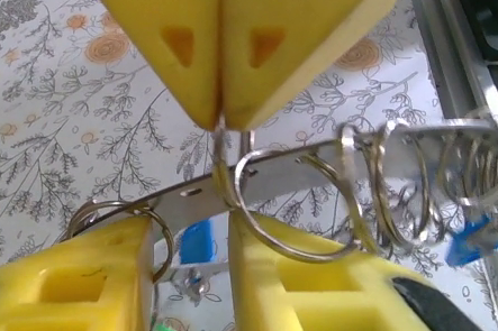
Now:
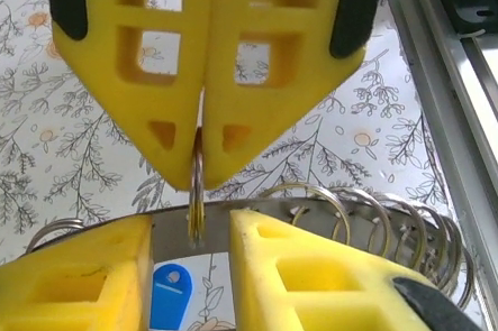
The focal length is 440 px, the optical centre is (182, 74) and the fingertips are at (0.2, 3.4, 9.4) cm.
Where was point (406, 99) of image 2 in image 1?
[433, 122]
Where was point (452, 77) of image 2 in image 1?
[478, 103]
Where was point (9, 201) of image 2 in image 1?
[53, 199]
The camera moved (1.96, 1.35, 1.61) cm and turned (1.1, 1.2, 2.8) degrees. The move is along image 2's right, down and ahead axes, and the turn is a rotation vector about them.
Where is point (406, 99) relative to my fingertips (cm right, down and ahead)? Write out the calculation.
In image 1: (433, 122)
Lens distortion: small
Without the rotation = (433, 122) rotated by (-1.1, -1.2, -2.8) degrees = (424, 118)
Shift in y = 118 - 99 = 19 px
Pixels from centre = 118 - 74 = 44 px
Depth = (focal length · move down - pixels from centre · move ahead) / shift = (440 · 1.35 - 44 · 1.61) / 19 = (594 - 70.84) / 19 = 523.16 / 19 = 27.5 cm
Right of the camera = (x - centre x) · depth / focal length = (406 - 182) · 27.5 / 440 = 14.0 cm
Down from the camera = (y - centre y) · depth / focal length = (99 - 74) · 27.5 / 440 = 1.6 cm
Offset = (right, down, depth) - fingertips = (14.0, 1.6, 27.5) - (0.2, 3.4, 9.4) = (13.8, -1.8, 18.1) cm
Between the fingers? no
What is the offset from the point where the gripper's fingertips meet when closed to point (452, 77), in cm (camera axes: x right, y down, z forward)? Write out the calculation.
In image 1: (478, 103)
Lens distortion: small
Without the rotation = (478, 103) rotated by (-1.1, -1.2, -2.8) degrees = (466, 97)
Shift in y = 97 - 77 = 20 px
Pixels from centre = 97 - 74 = 23 px
Depth = (focal length · move down - pixels from centre · move ahead) / shift = (440 · 1.35 - 23 · 1.61) / 20 = (594 - 37.03) / 20 = 556.97 / 20 = 27.8 cm
Right of the camera ≈ 17.2 cm
Down from the camera ≈ 0.2 cm
Offset = (right, down, depth) - fingertips = (17.2, 0.2, 27.8) - (0.2, 3.4, 9.4) = (17.0, -3.2, 18.4) cm
Between the fingers? no
